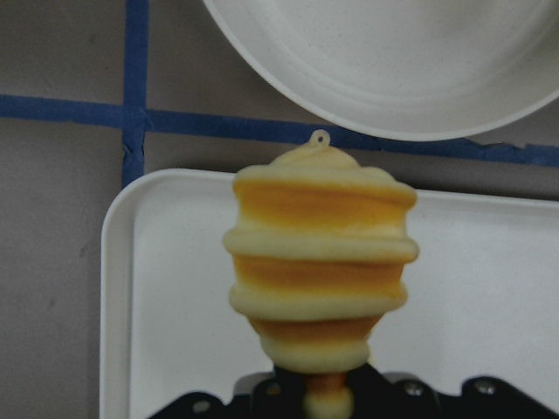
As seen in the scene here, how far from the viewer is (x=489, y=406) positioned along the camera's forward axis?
0.102 metres

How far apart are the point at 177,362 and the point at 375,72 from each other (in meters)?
0.170

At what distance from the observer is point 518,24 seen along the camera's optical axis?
181mm

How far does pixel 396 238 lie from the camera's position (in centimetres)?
12.3

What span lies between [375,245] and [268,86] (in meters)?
0.102

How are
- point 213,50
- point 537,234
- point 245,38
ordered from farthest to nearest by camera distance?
1. point 537,234
2. point 213,50
3. point 245,38

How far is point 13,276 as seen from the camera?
19.5cm

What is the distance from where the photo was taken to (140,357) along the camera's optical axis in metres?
0.204

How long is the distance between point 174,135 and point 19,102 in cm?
6.9

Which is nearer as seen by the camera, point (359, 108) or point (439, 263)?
point (359, 108)

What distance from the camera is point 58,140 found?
18.5 centimetres

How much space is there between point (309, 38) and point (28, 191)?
0.480ft

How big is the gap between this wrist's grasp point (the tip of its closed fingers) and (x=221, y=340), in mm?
62

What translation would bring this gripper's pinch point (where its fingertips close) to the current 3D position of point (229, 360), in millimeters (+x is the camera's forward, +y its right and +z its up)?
(47, -38, -19)

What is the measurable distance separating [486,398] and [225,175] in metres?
0.126

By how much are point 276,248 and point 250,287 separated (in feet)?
0.046

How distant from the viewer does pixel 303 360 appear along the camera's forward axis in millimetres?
113

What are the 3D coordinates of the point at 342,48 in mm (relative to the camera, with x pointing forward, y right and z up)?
(180, 27, 72)

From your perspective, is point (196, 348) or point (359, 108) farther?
point (196, 348)

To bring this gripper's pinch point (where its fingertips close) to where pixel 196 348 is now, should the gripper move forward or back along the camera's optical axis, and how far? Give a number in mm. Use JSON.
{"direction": "forward", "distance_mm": 45}

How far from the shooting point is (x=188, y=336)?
0.204m

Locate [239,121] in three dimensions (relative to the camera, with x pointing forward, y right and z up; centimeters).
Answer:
(18.8, -1.9, 4.1)

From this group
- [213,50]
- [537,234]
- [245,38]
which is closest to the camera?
[245,38]

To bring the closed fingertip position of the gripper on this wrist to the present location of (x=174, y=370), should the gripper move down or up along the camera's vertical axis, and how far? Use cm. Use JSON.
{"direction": "down", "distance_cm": 2.4}

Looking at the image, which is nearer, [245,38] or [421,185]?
[245,38]

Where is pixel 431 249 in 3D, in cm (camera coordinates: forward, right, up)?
(20.3, 7.5, -2.0)

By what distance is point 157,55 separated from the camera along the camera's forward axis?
181 millimetres
